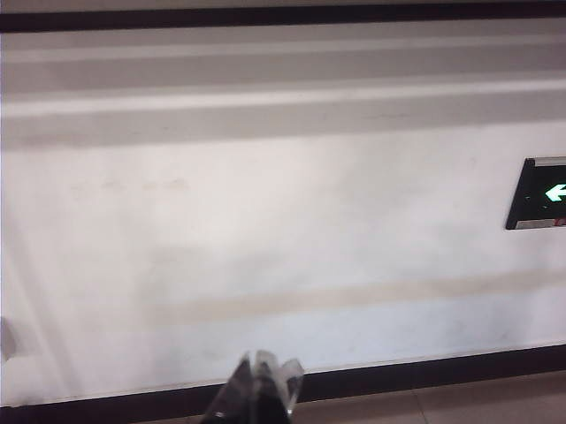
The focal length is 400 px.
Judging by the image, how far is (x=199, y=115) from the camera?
2.174 feet

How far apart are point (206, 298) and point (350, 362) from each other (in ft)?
1.381

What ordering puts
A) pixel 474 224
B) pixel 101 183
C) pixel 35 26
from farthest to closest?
pixel 474 224, pixel 101 183, pixel 35 26

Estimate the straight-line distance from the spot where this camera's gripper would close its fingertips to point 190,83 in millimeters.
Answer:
613

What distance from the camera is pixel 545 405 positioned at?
1037 millimetres

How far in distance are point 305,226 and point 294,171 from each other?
4.84 inches

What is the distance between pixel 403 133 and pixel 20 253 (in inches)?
28.95

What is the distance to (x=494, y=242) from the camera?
880mm

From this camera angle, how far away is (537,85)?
0.711 m

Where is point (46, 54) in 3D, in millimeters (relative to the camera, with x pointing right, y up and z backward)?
(-360, 234, -593)

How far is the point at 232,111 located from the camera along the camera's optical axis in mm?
666

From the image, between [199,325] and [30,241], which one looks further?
[199,325]

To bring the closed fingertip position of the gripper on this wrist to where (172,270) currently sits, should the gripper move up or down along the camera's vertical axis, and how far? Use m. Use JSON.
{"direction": "down", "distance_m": 0.078}

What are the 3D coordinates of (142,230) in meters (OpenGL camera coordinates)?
(-0.276, -0.032, -0.753)

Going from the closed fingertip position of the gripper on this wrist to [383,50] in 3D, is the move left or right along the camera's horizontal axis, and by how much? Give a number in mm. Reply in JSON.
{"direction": "right", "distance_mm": 159}

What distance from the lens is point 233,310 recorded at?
88.3cm

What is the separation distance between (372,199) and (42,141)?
1.916 ft

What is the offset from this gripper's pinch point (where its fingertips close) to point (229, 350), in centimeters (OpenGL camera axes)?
(-13.4, -28.4, -84.9)

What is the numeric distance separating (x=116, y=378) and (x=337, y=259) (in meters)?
0.592

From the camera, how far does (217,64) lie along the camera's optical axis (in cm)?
62.8

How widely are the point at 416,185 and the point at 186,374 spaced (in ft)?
2.257

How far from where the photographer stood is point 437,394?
107.5cm

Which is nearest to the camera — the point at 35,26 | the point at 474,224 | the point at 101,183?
the point at 35,26

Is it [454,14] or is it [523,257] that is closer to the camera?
[454,14]

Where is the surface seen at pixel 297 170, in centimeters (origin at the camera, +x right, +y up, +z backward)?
(1.3, 7.7, -73.3)

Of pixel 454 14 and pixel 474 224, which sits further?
pixel 474 224

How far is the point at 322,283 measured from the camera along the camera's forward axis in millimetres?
877
